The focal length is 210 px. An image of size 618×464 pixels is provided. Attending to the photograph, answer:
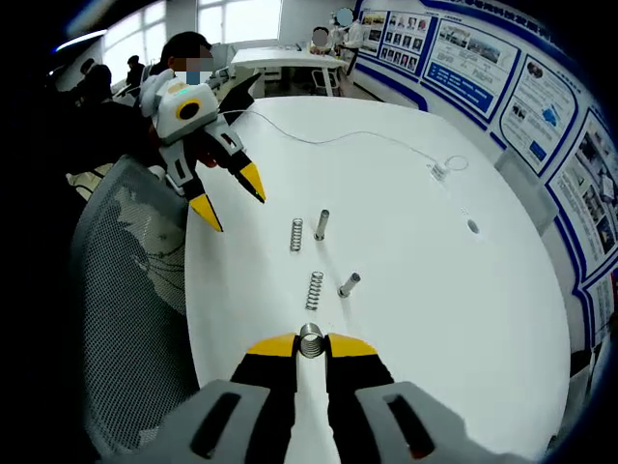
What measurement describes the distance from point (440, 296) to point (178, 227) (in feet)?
1.531

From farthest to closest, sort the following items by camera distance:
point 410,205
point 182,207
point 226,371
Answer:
point 410,205 > point 182,207 > point 226,371

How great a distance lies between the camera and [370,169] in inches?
16.88

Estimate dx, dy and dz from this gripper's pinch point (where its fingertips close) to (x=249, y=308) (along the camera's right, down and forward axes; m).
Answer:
(-0.087, 0.030, 0.122)

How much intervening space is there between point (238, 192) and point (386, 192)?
29.3 cm

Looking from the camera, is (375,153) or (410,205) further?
(375,153)

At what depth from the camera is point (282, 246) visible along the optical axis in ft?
0.991

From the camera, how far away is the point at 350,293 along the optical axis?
0.271 metres

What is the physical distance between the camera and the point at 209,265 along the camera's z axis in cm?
27.2

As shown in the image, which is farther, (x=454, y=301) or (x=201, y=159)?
(x=454, y=301)

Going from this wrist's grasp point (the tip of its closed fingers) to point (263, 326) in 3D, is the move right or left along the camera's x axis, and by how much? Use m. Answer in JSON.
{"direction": "left", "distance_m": 0.067}

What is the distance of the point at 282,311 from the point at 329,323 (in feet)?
0.208

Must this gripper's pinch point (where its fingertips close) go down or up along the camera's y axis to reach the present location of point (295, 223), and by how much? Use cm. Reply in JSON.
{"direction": "up", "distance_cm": 8.5}

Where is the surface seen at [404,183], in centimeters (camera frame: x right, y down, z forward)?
(20.8, -12.7, 42.0)

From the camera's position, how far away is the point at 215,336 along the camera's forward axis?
0.221 m

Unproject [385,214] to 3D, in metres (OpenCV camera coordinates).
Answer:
(0.135, -0.046, 0.361)

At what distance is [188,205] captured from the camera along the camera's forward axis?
32.7 cm

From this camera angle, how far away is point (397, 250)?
32.1 centimetres

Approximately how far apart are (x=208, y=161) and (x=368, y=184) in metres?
0.305

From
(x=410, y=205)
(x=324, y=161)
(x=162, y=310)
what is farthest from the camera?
(x=324, y=161)

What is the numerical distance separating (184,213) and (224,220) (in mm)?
94

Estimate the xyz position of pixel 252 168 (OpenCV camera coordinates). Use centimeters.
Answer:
(-7.0, -8.1, 21.9)

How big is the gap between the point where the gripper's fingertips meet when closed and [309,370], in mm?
134

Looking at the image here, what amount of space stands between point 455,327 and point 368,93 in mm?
4088

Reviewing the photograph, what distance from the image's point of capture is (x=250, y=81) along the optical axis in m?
0.486

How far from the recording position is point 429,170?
473 mm
